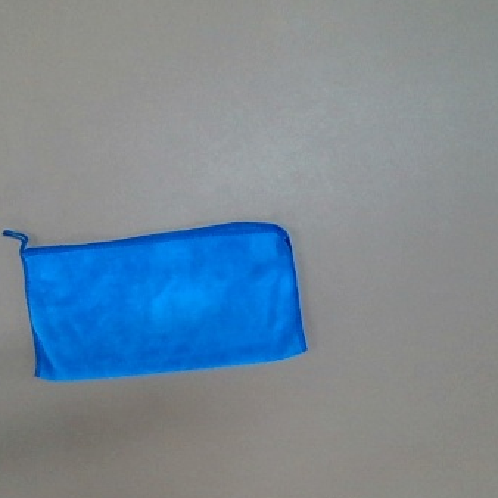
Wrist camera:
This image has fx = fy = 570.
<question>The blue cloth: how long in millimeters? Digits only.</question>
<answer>295</answer>
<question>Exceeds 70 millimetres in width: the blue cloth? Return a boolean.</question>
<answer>True</answer>
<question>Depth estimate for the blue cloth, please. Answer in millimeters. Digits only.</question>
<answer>623</answer>
